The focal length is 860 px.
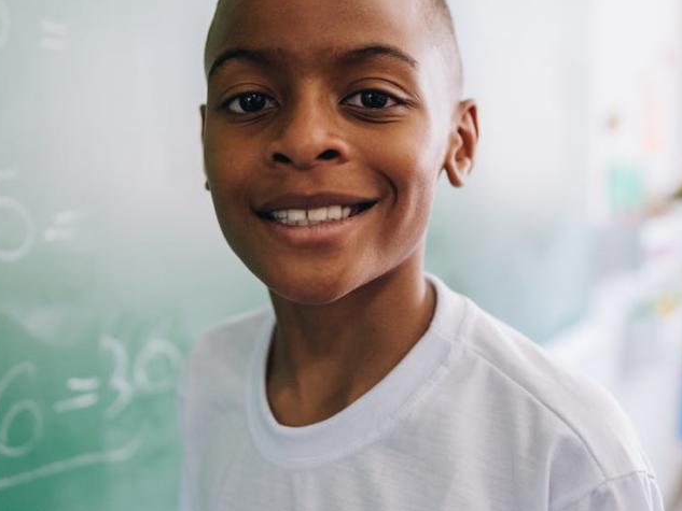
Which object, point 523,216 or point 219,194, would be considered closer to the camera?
point 219,194

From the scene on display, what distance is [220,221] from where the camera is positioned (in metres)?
0.62

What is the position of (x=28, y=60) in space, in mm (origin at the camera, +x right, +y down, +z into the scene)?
(-314, -196, 850)

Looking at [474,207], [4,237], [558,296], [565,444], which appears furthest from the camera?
[558,296]

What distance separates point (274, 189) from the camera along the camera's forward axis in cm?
59

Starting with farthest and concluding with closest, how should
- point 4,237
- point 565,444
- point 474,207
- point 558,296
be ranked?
point 558,296, point 474,207, point 4,237, point 565,444

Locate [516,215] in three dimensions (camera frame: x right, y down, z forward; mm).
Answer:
(394, -91, 1953)

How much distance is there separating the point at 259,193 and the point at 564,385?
0.85 ft

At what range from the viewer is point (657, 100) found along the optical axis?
3.38m

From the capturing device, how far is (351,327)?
69 cm

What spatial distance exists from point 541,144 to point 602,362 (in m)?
0.77

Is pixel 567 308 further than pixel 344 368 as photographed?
Yes

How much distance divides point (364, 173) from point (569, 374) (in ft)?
0.71

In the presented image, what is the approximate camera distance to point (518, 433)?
614 millimetres

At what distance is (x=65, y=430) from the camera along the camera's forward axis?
93 centimetres

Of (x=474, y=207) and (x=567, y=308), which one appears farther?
(x=567, y=308)

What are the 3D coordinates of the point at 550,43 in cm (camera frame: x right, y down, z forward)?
(50, -51, 207)

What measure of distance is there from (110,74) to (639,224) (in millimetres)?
2140

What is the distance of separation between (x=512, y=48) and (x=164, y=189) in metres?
1.09

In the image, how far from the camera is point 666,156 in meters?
3.54

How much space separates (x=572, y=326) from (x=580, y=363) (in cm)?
14

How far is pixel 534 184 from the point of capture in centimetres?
205

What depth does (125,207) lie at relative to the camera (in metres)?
0.97
